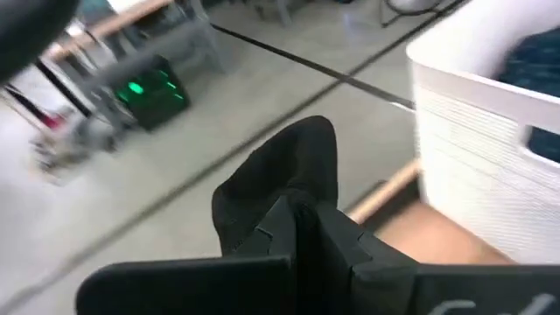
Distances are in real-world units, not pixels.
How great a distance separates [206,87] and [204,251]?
1.661 metres

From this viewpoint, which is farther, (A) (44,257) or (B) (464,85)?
(A) (44,257)

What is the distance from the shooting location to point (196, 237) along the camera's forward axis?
1.453m

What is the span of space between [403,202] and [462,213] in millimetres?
76

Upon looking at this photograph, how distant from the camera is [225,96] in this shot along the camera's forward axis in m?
2.361

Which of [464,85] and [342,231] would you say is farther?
[464,85]

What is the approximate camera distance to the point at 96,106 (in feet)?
7.221

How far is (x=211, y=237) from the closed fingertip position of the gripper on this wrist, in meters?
1.415

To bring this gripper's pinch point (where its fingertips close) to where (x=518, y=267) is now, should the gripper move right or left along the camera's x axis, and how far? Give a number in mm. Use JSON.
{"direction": "right", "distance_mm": 21}

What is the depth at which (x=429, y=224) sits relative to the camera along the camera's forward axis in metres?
0.360

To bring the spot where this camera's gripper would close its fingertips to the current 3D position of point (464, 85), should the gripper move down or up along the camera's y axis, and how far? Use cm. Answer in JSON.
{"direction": "up", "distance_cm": 7.3}

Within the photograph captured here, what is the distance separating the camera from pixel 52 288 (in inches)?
58.83

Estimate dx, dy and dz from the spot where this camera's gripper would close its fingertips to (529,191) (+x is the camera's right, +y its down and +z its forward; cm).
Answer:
(18.6, 0.5, 11.2)

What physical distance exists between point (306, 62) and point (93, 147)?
1946mm

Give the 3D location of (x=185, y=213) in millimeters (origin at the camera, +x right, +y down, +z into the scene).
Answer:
(-541, 298, 1597)

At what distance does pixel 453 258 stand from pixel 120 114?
8.360 feet

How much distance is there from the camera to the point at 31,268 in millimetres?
1644

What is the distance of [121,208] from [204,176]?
1.879ft

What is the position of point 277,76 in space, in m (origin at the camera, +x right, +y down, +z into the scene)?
(-0.034, -0.694, 2.348)

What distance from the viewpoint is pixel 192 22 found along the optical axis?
2.260 m

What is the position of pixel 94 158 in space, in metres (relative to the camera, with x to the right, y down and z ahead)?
(-1.528, -0.012, 2.297)

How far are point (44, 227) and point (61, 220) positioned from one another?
0.446 ft

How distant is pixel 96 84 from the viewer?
2.096 metres

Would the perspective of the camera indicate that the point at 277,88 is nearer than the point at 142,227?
No

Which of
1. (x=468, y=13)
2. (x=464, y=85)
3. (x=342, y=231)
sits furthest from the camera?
(x=468, y=13)

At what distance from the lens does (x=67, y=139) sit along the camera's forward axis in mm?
2447

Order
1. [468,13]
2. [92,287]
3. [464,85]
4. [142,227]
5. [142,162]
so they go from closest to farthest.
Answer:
[92,287] < [464,85] < [468,13] < [142,227] < [142,162]
